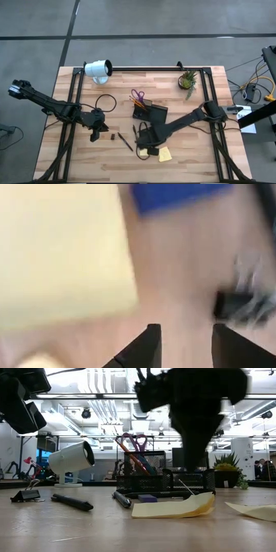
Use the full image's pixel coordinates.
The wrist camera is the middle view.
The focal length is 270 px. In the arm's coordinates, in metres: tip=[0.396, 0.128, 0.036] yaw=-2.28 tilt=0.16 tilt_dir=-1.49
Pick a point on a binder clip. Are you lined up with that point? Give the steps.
Binder clip: at (245, 306)
Going straight down, the gripper lands at: (176, 305)
Gap right in the picture ≈ 0.041 m
Gap up in the picture ≈ -0.002 m
Picture right, in the arm's axes = (cos(yaw), sin(yaw)) = (cos(-2.28), sin(-2.28)) = (-0.651, -0.759)
Picture up, in the arm's axes = (-sin(yaw), cos(yaw)) = (0.759, -0.651)
Move = gap right × picture right + gap up × picture up = 0.041 × (-0.651, -0.759) + (-0.002) × (0.759, -0.651) = (-0.028, -0.030) m
Target = tip + move = (0.396, 0.128) + (-0.028, -0.030) = (0.368, 0.098) m
Length of the move = √((-0.028)² + (-0.030)²) = 0.041 m
Lined up (within 0.02 m)? 0.041 ≥ 0.02, so no
